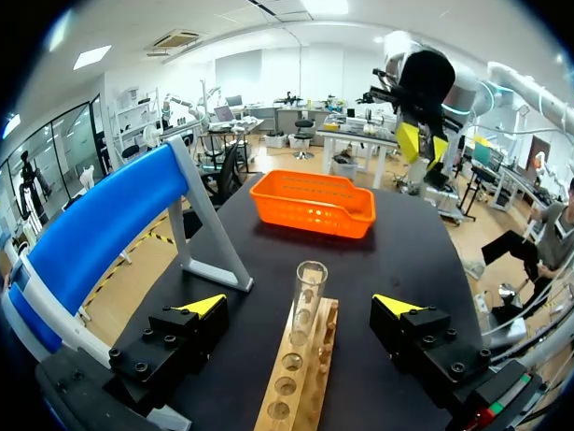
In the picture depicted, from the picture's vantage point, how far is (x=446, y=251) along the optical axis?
39.2cm

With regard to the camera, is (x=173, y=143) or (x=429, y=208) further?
(x=429, y=208)

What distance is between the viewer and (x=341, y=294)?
328mm

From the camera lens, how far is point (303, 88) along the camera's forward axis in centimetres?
437.2

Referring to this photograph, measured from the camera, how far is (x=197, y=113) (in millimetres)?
2229

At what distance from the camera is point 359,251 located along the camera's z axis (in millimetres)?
414

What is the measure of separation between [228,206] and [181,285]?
0.944 feet

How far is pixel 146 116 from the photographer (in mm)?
3185

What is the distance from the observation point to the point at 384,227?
0.481 meters

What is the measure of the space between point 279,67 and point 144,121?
360.9 centimetres

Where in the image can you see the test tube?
[309,293]

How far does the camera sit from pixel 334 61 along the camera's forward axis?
3.703 meters

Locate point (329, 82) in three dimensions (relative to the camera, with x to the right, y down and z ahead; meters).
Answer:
(0.993, -3.346, 4.087)

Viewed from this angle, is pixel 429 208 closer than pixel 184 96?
Yes

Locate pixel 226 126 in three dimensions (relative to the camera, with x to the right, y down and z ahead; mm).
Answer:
(-620, -900, 1803)

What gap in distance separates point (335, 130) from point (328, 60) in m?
3.866

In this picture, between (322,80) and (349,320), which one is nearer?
(349,320)

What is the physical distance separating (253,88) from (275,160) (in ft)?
10.870
